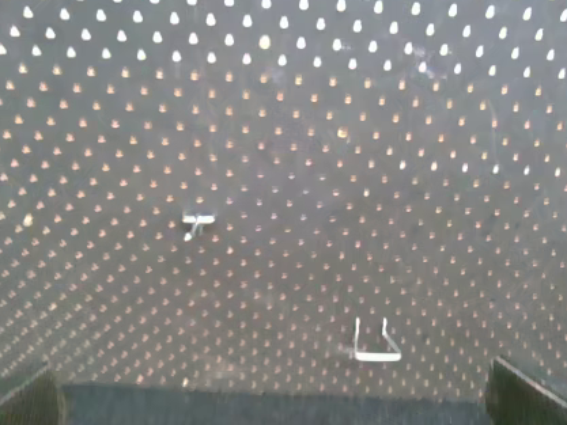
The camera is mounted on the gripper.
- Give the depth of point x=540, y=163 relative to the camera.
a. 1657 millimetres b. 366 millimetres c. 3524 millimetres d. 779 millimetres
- b
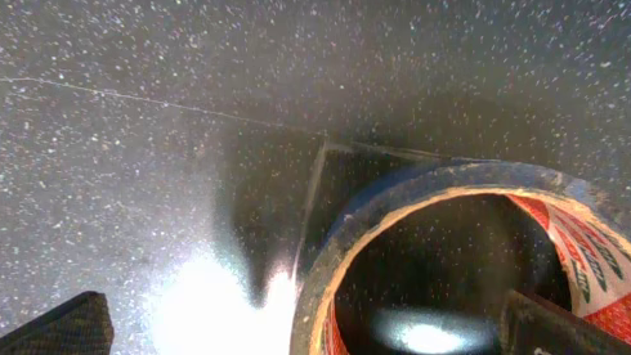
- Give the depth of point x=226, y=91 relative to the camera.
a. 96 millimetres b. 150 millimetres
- b
